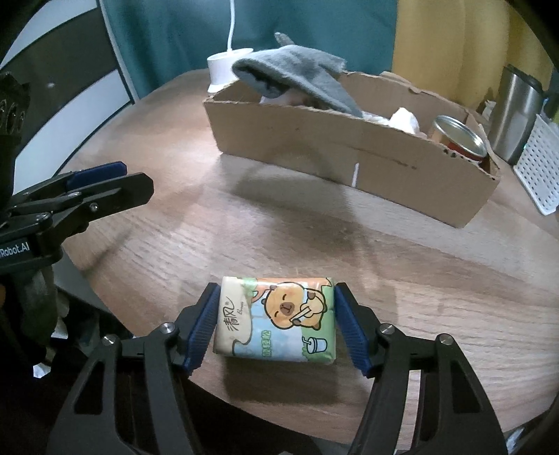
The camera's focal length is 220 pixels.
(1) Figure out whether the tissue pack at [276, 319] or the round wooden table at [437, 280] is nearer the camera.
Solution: tissue pack
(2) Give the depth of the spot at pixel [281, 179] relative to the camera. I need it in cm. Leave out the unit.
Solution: 18.9
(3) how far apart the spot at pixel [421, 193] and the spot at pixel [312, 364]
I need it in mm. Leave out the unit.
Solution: 143
